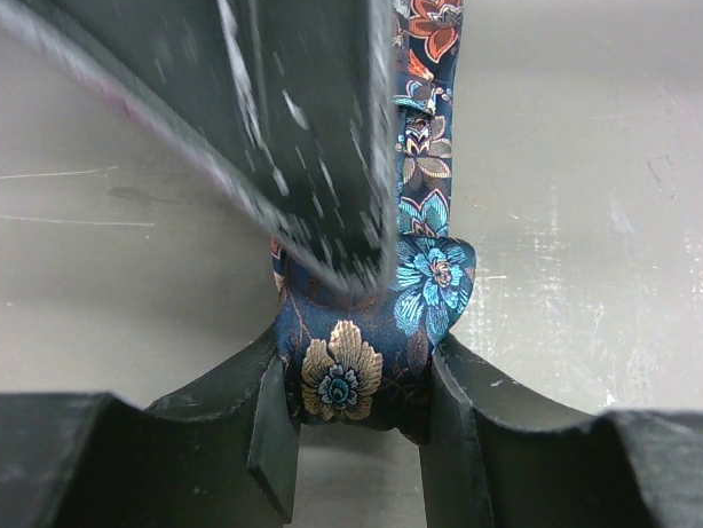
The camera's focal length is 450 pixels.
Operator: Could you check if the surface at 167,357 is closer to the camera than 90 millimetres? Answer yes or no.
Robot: no
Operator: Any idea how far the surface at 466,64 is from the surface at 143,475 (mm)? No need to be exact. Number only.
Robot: 176
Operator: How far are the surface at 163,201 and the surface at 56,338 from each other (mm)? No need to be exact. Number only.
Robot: 58
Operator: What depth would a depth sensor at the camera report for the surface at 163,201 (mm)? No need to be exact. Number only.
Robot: 160
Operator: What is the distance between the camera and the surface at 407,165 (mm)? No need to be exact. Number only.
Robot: 152
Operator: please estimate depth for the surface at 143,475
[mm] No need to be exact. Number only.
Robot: 45
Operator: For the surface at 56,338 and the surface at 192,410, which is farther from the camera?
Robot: surface at 56,338
